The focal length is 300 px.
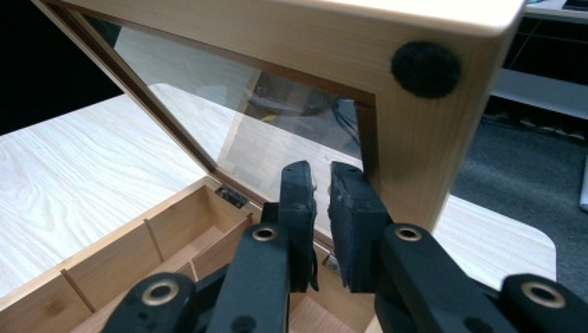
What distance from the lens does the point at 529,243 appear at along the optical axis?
0.36 m

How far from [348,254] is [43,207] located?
461 mm

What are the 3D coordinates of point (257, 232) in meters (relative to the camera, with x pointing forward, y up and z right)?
(0.071, -0.016, -0.009)

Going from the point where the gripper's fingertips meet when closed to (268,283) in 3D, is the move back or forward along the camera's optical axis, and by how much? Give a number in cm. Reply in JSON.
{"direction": "back", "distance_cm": 5.6}

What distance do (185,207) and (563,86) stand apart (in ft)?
6.40

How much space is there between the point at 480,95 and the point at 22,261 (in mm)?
441

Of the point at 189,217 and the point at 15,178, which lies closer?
the point at 189,217

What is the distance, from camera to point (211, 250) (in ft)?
0.84

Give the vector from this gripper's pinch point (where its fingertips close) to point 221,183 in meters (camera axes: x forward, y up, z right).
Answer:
(0.207, -0.012, -0.085)

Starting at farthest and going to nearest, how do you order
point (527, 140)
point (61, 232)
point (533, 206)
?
point (527, 140) → point (533, 206) → point (61, 232)

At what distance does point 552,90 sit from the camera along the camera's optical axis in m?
1.54

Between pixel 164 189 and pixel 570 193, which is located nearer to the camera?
pixel 164 189

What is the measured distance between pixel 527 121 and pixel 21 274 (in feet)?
7.79

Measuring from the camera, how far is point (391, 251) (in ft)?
0.22

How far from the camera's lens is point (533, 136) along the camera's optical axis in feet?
5.94

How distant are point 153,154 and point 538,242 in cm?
55.1

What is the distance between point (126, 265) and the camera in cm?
28.1

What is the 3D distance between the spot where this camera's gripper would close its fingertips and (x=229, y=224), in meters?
0.24

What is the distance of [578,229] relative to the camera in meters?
1.23

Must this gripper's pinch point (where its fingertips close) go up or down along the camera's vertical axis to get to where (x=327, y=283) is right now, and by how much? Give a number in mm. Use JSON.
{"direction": "down", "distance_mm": 98}

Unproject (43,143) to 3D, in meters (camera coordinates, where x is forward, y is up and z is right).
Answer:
(0.506, 0.038, -0.423)

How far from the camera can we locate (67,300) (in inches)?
9.70

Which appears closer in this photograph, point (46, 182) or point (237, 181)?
point (237, 181)

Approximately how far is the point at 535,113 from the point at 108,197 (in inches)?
89.84

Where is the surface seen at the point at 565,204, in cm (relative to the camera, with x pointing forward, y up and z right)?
(134.1, -17.3, 121.7)

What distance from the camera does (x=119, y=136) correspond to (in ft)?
1.74

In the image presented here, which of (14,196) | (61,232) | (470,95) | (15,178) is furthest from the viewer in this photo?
(15,178)
